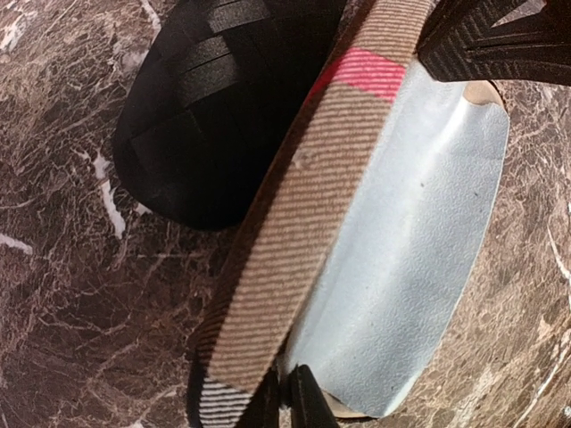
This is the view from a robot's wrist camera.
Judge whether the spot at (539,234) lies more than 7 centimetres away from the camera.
yes

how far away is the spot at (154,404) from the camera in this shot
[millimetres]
~117 millimetres

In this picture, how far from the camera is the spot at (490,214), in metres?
~0.102 metres

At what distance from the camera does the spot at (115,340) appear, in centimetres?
~11.8 centimetres

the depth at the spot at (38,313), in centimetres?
~11.5 centimetres

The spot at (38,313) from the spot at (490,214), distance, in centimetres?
~21.1 centimetres

